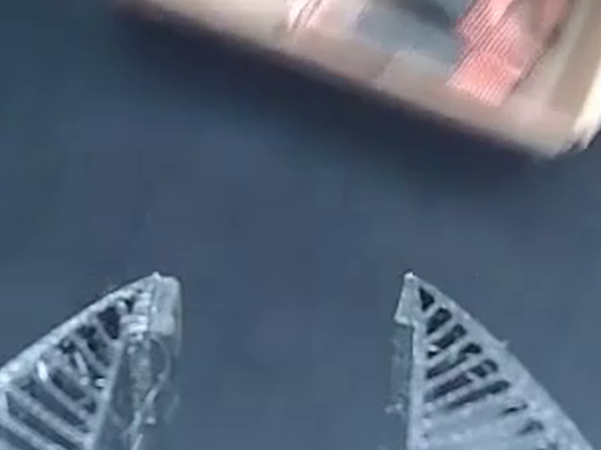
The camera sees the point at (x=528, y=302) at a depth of 290 mm.
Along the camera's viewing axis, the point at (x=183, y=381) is 297 mm out.
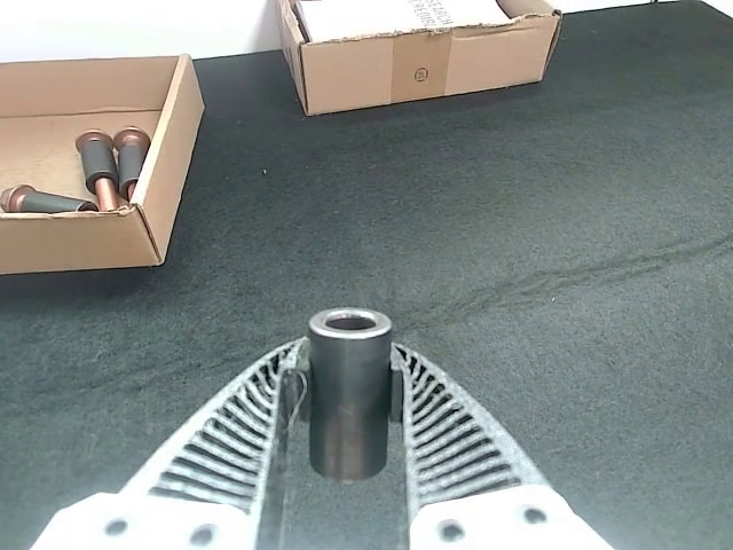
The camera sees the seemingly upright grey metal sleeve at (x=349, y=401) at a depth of 117 mm.
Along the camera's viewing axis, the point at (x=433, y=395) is 109 mm out.
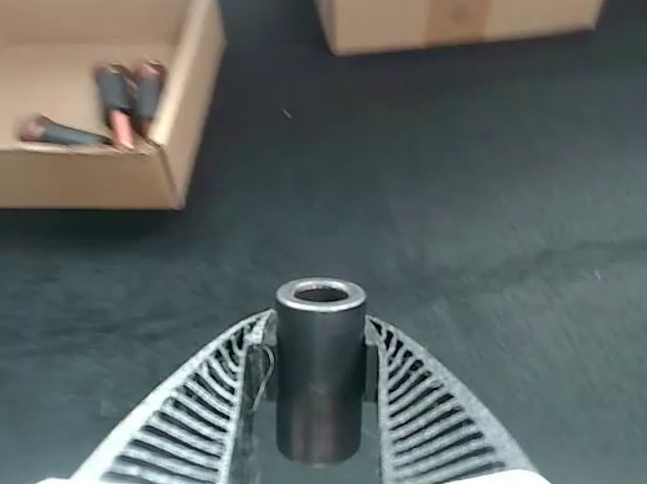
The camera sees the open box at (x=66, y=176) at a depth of 260 mm.
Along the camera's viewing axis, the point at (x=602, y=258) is 249 mm out.
